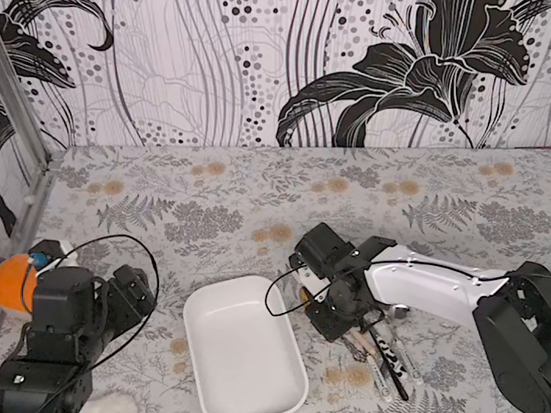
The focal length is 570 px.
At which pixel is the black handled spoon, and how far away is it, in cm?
(402, 390), 90.0 cm
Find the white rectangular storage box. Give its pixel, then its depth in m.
(247, 353), 0.940 m
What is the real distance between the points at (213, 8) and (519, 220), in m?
0.708
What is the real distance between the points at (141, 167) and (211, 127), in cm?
17.2
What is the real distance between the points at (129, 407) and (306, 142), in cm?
66.9
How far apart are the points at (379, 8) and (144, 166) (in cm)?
57.6
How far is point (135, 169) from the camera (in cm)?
121.4
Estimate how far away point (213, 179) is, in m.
1.195
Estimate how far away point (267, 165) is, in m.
1.223
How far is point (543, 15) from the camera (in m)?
1.033
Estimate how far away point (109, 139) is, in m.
1.243
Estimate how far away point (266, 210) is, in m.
1.151
